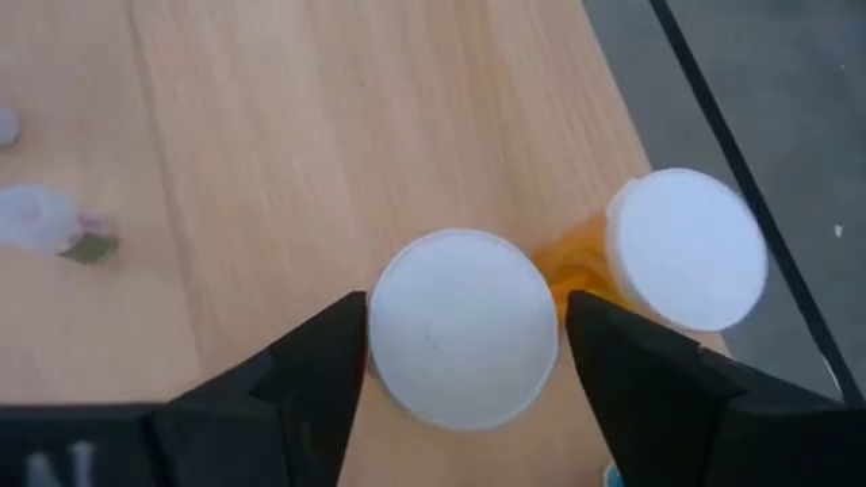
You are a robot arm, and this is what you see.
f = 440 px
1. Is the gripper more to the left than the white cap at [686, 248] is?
yes
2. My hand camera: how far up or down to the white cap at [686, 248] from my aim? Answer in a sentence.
Go 0.6 inches up.
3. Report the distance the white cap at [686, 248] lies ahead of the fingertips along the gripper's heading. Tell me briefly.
Close to 0.4 inches.
